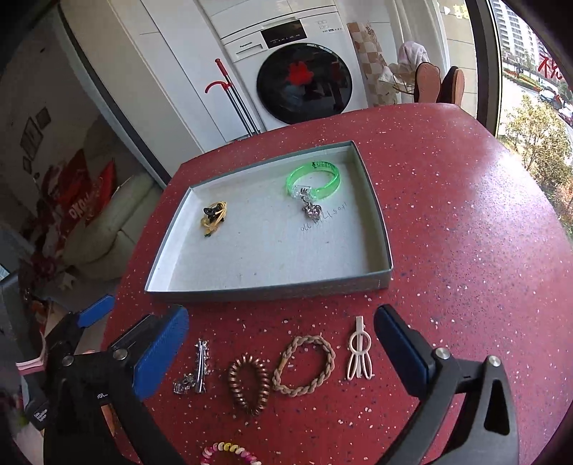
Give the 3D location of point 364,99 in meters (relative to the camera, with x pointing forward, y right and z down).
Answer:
(0.965, 0.469, -0.808)

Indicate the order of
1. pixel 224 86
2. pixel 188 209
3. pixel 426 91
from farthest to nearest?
pixel 224 86
pixel 426 91
pixel 188 209

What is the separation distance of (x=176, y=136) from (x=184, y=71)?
42.4 centimetres

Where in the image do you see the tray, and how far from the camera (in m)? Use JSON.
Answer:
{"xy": [265, 288], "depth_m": 0.191}

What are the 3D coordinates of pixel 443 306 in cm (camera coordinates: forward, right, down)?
(15.2, 14.6, 5.5)

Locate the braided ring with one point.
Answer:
(304, 365)

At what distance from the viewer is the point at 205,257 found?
29.3cm

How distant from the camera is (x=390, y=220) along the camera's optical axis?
0.225 meters

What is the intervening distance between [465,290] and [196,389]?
0.932ft

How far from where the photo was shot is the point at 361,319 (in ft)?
0.557

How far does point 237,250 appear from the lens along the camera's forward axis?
0.276 meters

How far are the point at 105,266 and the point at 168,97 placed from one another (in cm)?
103.4

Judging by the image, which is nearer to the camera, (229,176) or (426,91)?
(229,176)

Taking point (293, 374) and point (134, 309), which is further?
point (134, 309)

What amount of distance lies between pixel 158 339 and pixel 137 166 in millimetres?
1386

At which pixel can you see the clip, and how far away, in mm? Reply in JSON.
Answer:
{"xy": [359, 352], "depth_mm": 157}

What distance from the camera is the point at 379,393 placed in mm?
134

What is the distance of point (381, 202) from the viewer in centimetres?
24.4

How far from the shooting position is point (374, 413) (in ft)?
0.412

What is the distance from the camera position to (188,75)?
85.9 cm
